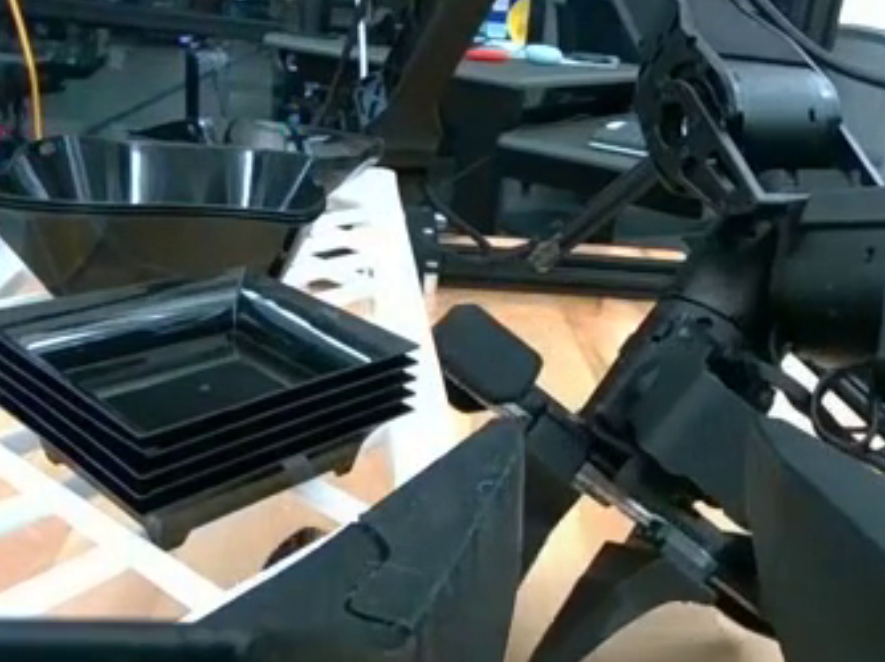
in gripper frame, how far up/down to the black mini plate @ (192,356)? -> 0.8 inches down
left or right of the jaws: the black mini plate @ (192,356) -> left
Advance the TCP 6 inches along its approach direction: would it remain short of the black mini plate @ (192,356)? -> No
